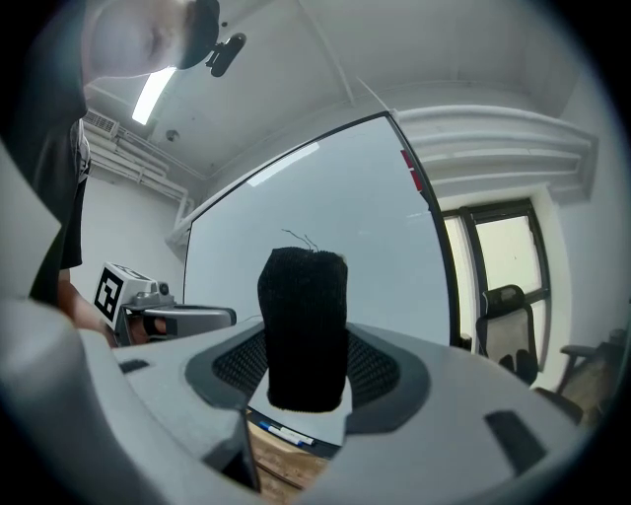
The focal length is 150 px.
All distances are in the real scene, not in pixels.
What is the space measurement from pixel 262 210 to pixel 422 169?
477mm

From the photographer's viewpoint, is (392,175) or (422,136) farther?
(422,136)

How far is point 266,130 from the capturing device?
67.88 inches

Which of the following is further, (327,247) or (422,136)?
(422,136)

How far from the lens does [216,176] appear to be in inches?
89.58

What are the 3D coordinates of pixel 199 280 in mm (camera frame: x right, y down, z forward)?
(-578, 157, 662)

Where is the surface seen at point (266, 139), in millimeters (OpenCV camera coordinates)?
(-646, -1614, 1833)

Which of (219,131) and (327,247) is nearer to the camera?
(327,247)

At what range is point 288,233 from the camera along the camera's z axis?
415 millimetres

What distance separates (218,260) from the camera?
585mm

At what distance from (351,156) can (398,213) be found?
210mm

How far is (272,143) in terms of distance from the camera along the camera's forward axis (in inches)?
70.13

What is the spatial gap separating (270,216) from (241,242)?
6.28 inches

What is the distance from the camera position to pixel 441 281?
22.3cm

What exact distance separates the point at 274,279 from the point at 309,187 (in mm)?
378

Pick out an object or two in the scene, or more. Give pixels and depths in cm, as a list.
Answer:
- whiteboard (326, 208): 36.9 cm

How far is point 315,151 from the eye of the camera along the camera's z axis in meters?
0.429

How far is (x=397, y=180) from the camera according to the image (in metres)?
0.294
